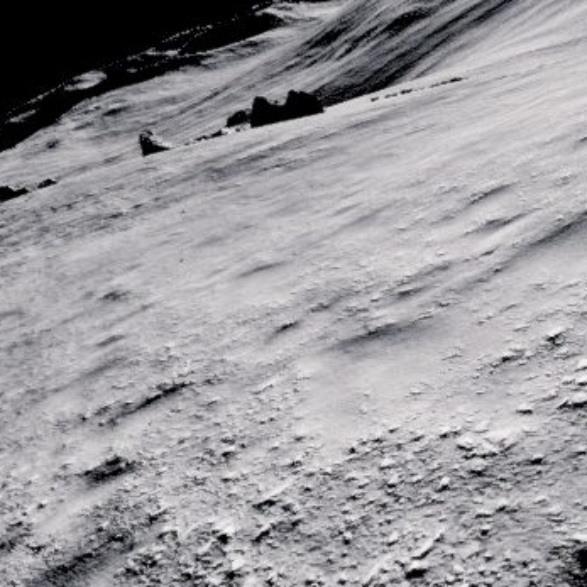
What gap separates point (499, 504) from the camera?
6.30 feet

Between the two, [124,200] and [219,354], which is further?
[124,200]

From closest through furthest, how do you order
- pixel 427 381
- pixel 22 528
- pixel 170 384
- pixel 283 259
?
pixel 427 381
pixel 22 528
pixel 170 384
pixel 283 259

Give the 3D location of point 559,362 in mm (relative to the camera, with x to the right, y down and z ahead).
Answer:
(1336, 344, 2527)

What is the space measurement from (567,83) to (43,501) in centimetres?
1110

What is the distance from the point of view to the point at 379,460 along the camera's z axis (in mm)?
2598

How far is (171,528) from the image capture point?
3.17 m

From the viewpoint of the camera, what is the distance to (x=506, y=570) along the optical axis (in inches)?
65.4

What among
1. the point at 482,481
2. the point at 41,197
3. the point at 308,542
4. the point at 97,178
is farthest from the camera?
the point at 41,197

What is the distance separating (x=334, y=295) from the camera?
5.64 m

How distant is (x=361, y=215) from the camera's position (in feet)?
26.9

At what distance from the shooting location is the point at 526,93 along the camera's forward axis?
1218cm

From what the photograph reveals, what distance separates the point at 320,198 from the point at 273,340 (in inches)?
255

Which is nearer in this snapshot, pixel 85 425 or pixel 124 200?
pixel 85 425

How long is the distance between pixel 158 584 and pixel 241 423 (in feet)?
4.61

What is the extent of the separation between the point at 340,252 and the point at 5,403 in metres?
5.15

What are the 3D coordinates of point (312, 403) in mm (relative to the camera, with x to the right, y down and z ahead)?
(140, 764, 3679)

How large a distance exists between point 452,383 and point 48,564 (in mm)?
2910

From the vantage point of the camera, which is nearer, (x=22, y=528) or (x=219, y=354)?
(x=22, y=528)

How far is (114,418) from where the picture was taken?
18.2ft

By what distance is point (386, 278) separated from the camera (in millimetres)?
5350

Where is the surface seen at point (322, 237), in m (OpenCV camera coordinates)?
(0.47, -0.78, 8.19)

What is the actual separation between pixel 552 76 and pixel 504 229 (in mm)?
10342
